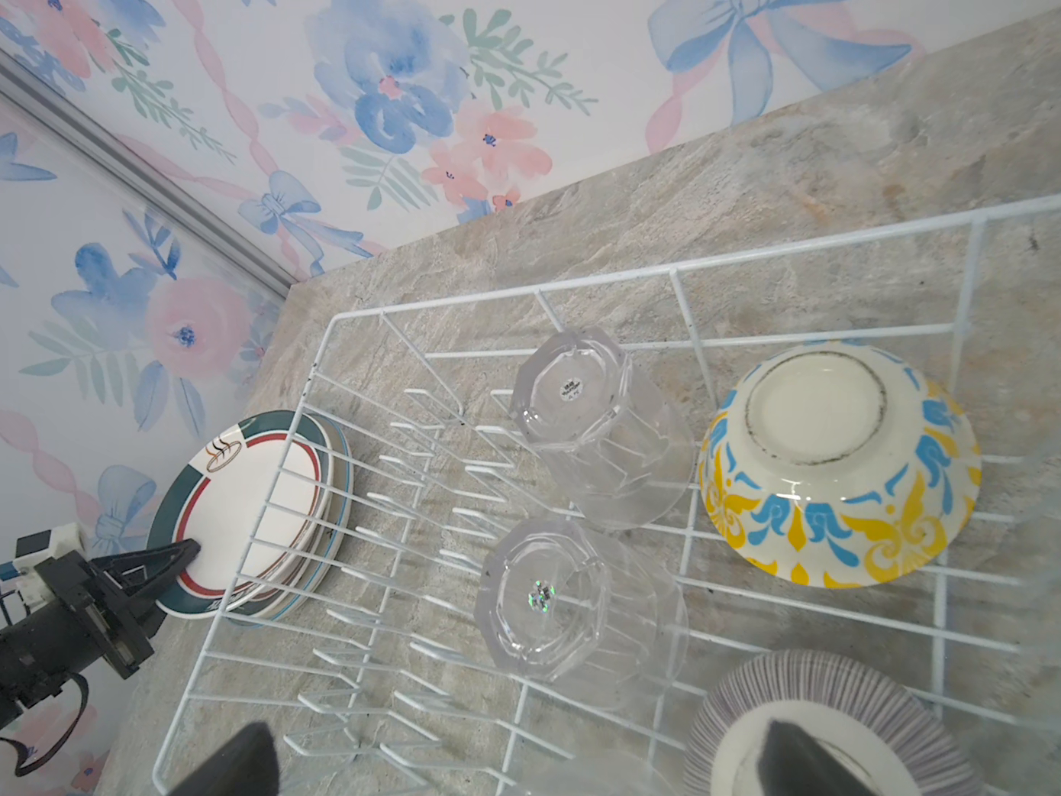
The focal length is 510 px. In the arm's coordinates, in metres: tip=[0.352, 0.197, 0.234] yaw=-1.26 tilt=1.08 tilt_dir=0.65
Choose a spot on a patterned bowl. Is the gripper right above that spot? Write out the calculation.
Patterned bowl: pixel (841, 453)
Spot straight below the gripper: (713, 759)
Offset right in the picture ≈ 0.074 m
Offset up in the picture ≈ 0.101 m
Picture right, in the arm's axes = (cos(yaw), sin(yaw)) = (cos(-1.26), sin(-1.26)) = (0.306, -0.952)
Picture up, in the arm's axes = (-sin(yaw), cos(yaw)) = (0.952, 0.306)
Move = offset right × picture right + offset up × picture up = 0.074 × (0.306, -0.952) + 0.101 × (0.952, 0.306) = (0.119, -0.040) m
Goal = tip + move = (0.352, 0.197) + (0.119, -0.040) = (0.471, 0.157) m
Distance to move = √(0.119² + (-0.040)²) = 0.126 m
Lined up (within 0.02 m)? 0.126 ≥ 0.02, so no
